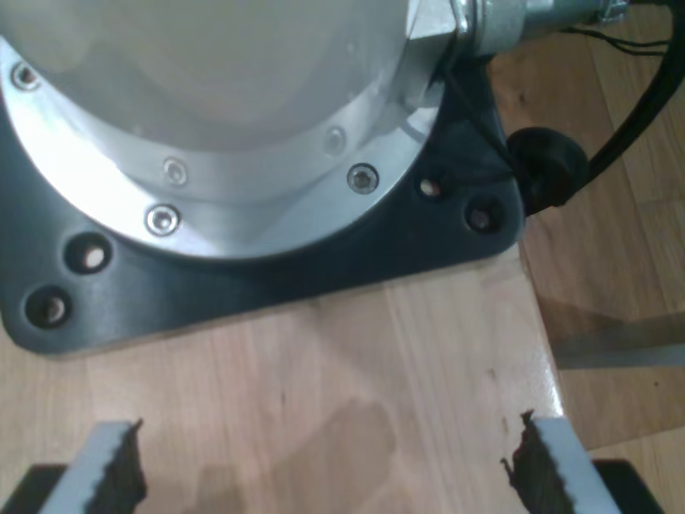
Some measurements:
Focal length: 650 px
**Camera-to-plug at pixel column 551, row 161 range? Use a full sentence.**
The camera is 19.2 cm from the plug at pixel column 551, row 161.

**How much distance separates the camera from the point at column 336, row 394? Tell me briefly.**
Around 18.3 cm.

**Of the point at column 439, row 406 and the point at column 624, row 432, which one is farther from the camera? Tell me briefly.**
That would be the point at column 624, row 432.

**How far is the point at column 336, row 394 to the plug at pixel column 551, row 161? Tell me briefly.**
Approximately 9.2 cm.

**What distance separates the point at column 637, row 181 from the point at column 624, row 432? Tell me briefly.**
About 38.4 cm apart.

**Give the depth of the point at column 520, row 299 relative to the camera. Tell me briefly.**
Around 19.1 cm.

